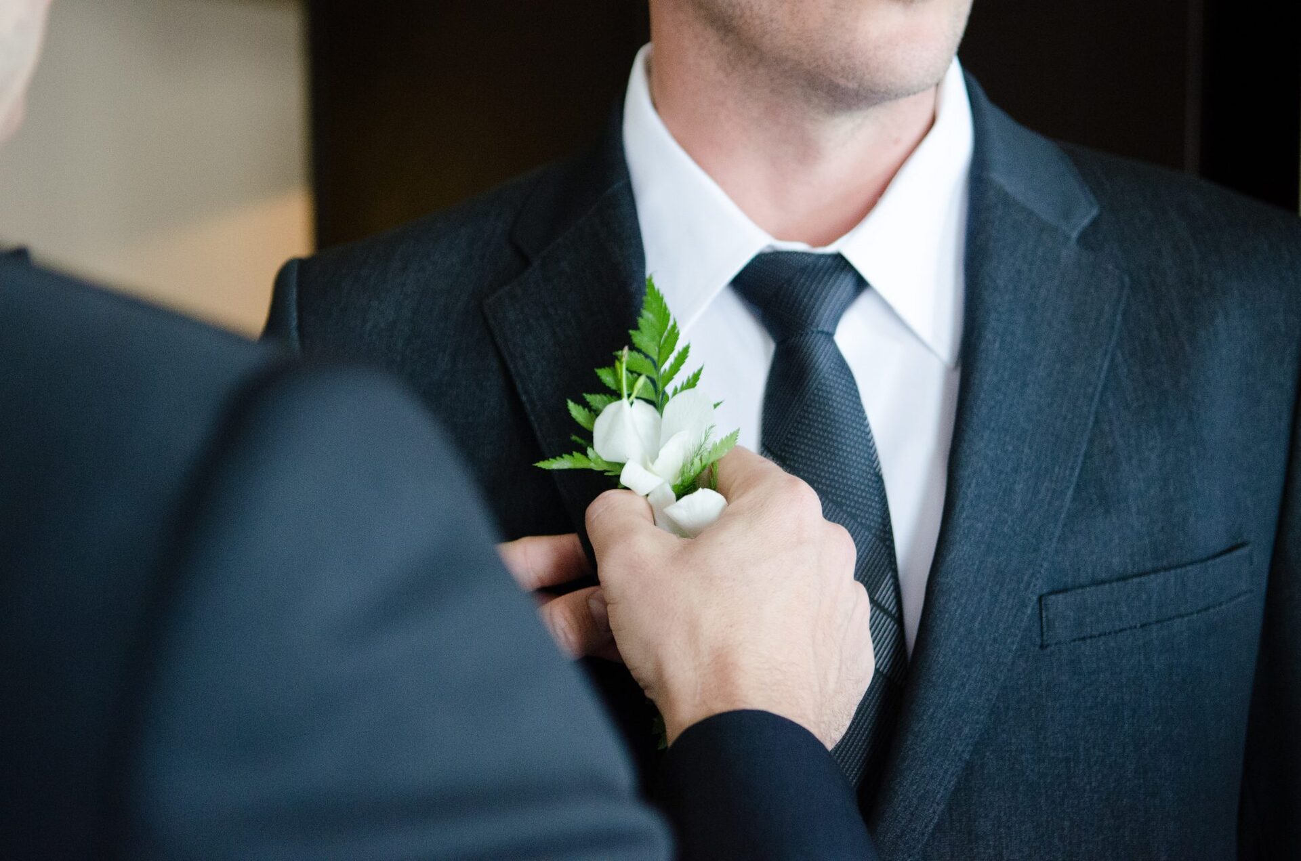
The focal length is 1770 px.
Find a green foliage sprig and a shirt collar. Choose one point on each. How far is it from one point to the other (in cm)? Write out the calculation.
Green foliage sprig: at (650, 387), depth ~ 73.1 cm
Shirt collar: at (873, 246), depth ~ 80.4 cm
Gap across the image ~ 12.1 cm
Depth gap = 80.4 - 73.1 = 7.3 cm
Total distance = sqrt(gap across the image**2 + depth gap**2) = sqrt(12.1**2 + 7.3**2) = 14.1 cm
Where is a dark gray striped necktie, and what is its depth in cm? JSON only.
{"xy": [834, 462], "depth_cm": 76.4}
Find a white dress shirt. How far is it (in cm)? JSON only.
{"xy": [868, 332], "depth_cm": 81.0}
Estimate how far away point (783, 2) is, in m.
0.79
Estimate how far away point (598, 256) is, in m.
0.82
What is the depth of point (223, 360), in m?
0.43
